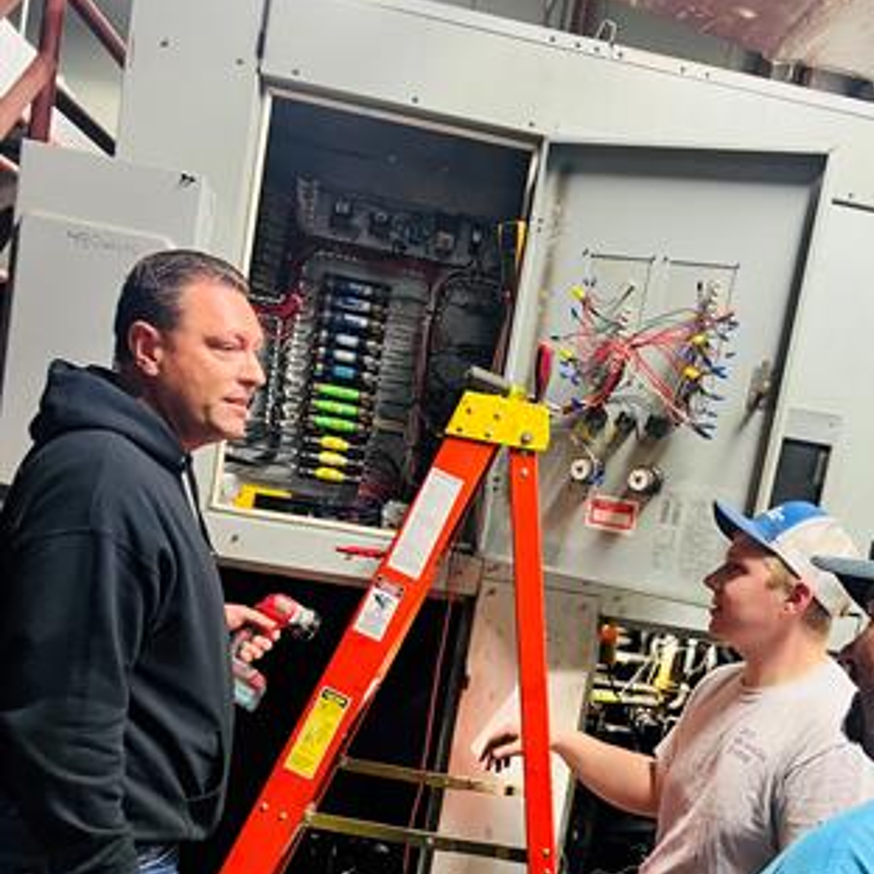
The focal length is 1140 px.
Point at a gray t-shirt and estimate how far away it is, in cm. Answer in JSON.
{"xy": [732, 816], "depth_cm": 181.7}
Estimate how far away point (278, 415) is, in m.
2.63
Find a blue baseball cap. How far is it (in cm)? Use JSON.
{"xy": [796, 544], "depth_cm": 190.2}
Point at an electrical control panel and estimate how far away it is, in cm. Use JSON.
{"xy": [371, 309], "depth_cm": 264.7}
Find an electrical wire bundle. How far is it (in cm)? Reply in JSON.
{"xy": [645, 362], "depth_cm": 221.8}
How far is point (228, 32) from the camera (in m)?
2.17
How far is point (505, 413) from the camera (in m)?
2.08
